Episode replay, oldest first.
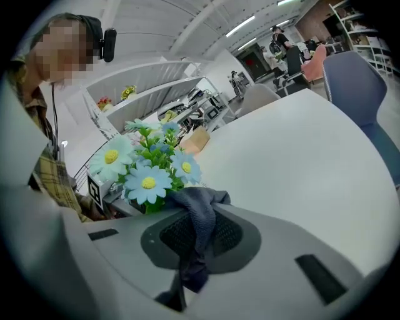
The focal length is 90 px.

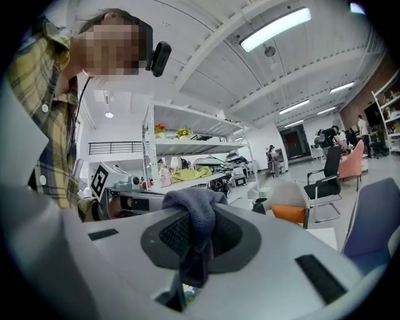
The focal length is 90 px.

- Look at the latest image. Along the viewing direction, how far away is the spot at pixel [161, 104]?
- 88.5 centimetres
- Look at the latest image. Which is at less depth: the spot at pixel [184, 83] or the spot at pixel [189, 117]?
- the spot at pixel [189, 117]
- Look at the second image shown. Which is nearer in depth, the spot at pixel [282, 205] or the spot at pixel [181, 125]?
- the spot at pixel [282, 205]
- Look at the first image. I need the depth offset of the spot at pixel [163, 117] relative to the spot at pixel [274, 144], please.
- 89.9 centimetres
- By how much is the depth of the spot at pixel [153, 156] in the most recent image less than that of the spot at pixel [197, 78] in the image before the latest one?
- 73.1 centimetres
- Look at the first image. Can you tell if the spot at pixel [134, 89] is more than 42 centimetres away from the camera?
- yes
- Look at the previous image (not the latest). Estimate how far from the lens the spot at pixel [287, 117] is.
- 19.5 centimetres
